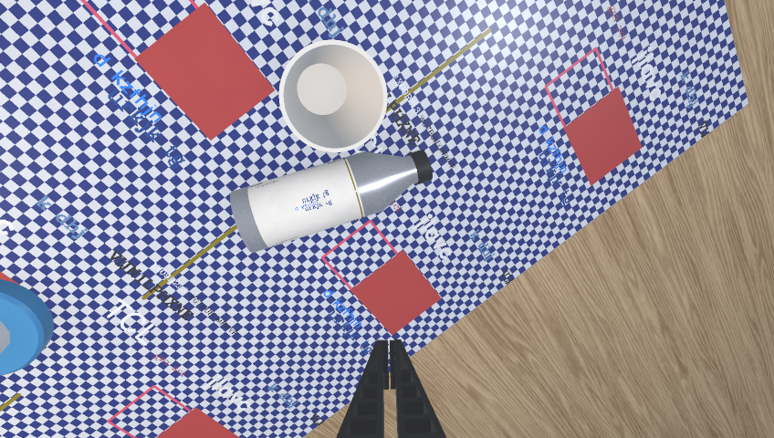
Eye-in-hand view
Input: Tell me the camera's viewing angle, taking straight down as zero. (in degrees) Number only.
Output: 25
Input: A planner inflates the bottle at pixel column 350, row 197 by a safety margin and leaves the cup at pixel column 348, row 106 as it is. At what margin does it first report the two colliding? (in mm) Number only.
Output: 27
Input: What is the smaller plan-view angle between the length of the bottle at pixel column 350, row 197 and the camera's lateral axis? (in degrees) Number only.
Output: 14
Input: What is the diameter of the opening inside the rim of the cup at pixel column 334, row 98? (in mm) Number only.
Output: 66
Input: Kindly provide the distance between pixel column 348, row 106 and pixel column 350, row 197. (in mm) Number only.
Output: 82
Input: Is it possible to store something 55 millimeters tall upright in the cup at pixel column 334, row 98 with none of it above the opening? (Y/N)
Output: Y
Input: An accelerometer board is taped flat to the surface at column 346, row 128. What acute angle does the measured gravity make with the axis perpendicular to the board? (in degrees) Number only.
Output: 84
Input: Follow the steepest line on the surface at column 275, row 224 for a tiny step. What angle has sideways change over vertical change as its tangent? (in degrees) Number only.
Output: 87
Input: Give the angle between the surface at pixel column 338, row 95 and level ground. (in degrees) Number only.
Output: 0
